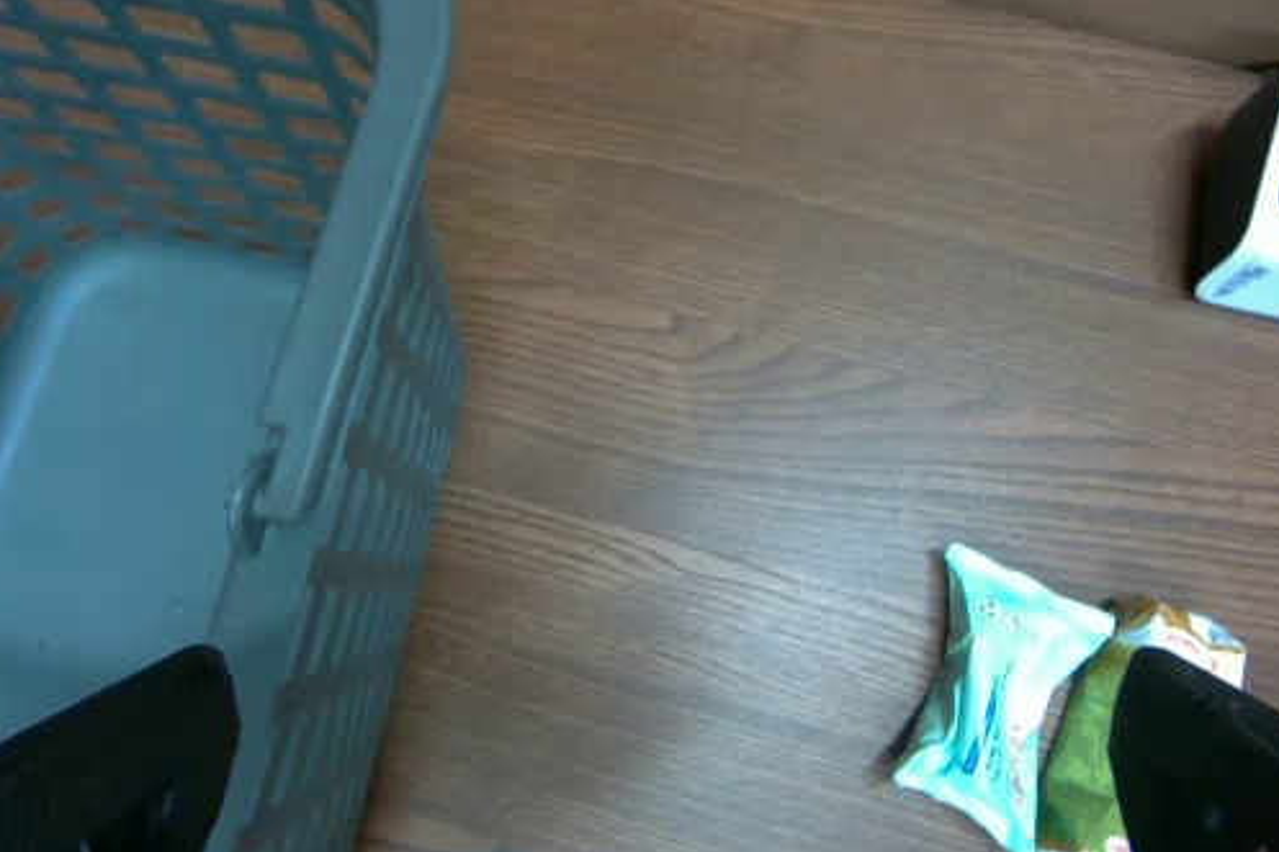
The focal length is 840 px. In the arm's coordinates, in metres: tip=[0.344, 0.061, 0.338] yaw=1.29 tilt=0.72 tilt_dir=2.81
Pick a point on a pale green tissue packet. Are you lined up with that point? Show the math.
Pale green tissue packet: at (1025, 631)
Spot straight below the gripper: (628, 643)
Error right in the picture ≈ 0.193 m
Error up in the picture ≈ 0.007 m
Picture right, in the arm's axes = (cos(yaw), sin(yaw)) = (cos(1.29), sin(1.29)) = (0.277, 0.961)
Picture up, in the arm's axes = (-sin(yaw), cos(yaw)) = (-0.961, 0.277)
Move = error right × picture right + error up × picture up = 0.193 × (0.277, 0.961) + 0.007 × (-0.961, 0.277) = (0.047, 0.187) m
Goal = tip + move = (0.344, 0.061) + (0.047, 0.187) = (0.391, 0.248) m
Distance to move = √(0.047² + 0.187²) = 0.193 m
Lined up (within 0.02 m)? 0.193 ≥ 0.02, so no
